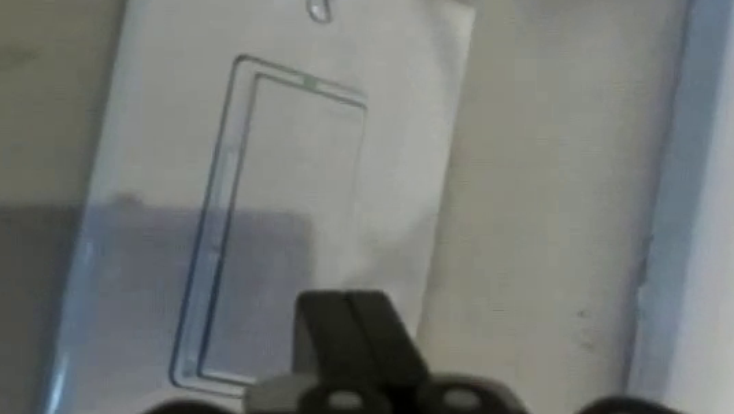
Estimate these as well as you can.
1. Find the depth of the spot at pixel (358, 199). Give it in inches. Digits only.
8.5
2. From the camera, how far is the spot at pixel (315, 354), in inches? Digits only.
5.9
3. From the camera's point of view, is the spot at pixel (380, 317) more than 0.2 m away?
No
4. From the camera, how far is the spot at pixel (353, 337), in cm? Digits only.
15.0
